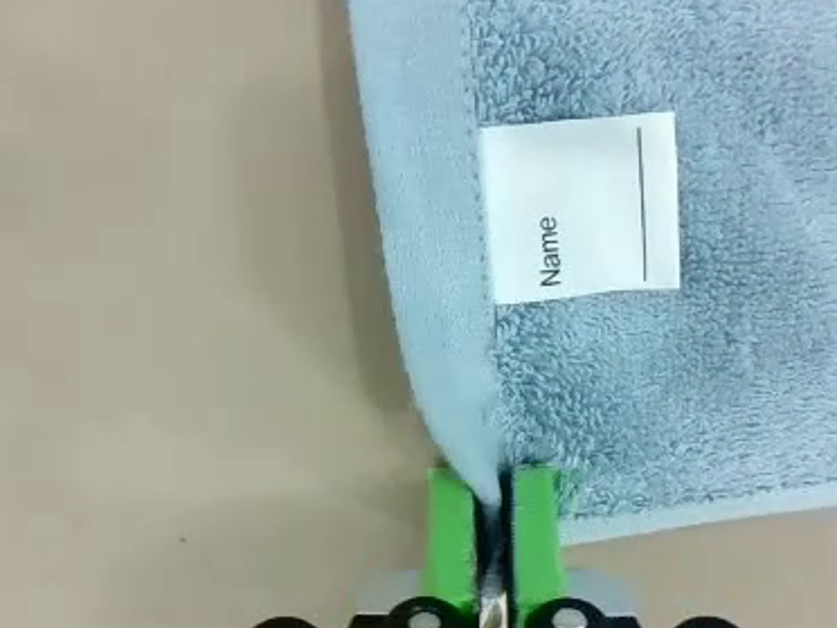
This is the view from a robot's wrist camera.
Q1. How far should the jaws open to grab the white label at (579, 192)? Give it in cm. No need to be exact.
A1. 3

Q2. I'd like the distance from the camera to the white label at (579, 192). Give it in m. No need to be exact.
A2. 0.14

